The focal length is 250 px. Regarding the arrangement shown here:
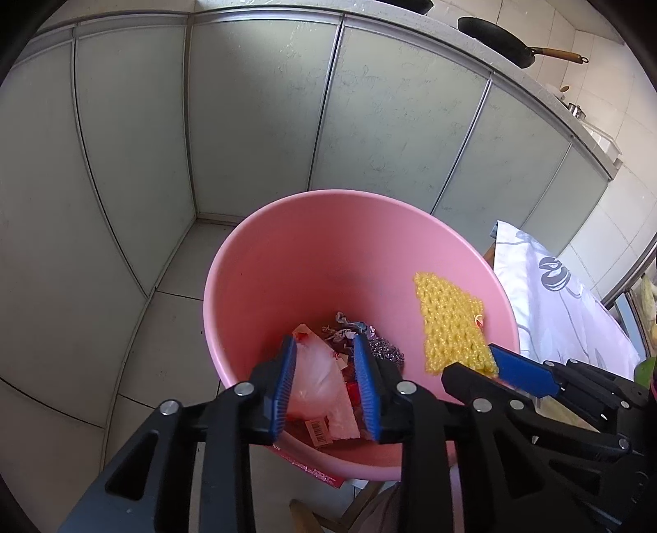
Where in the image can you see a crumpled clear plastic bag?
[316,377]

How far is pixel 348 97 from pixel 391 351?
22.14 inches

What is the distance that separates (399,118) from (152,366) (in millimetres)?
872

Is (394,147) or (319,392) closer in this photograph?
(319,392)

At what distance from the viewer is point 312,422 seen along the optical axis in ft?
0.771

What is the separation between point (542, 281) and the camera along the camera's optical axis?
222 millimetres

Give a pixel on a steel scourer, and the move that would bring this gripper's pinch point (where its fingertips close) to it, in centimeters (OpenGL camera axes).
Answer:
(386, 351), offset (7.6, -5.7, -17.4)

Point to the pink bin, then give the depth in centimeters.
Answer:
(263, 263), 19.6 centimeters

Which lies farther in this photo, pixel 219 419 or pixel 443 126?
pixel 443 126

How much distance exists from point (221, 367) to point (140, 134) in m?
0.552

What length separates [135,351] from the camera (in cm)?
49.4

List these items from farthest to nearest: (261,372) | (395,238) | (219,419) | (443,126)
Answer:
(443,126) → (395,238) → (261,372) → (219,419)

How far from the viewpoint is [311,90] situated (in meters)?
0.482

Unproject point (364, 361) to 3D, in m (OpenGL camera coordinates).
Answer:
(0.015, -0.033, -0.097)

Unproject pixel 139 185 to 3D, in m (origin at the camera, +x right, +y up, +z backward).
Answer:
(-0.414, 0.206, -0.420)

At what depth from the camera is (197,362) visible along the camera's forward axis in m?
0.531

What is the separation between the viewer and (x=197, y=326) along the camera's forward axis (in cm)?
58.5

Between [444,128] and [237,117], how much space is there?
0.541 meters

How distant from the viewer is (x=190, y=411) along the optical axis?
0.069 metres

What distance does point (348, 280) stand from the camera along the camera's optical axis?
0.954 ft
